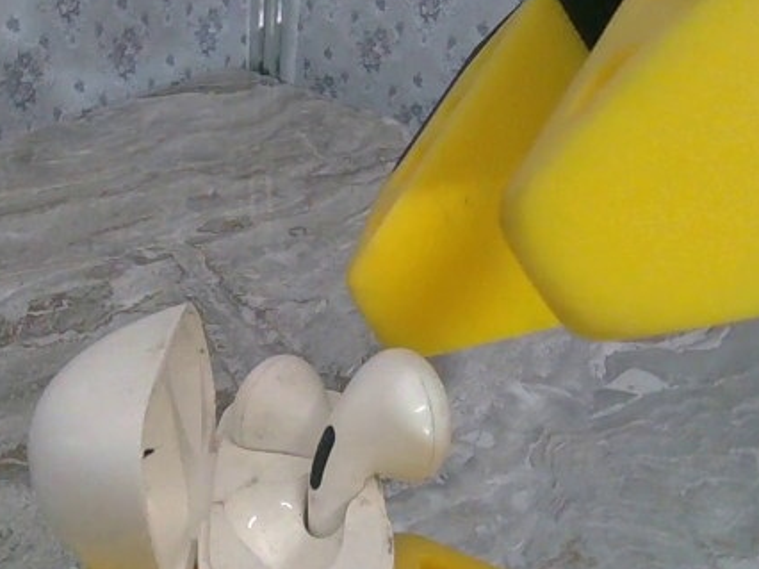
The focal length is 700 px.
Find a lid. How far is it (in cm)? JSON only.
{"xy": [120, 448], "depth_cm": 6.4}
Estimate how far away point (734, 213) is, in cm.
5.0
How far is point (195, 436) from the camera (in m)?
0.080
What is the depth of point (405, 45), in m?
0.723
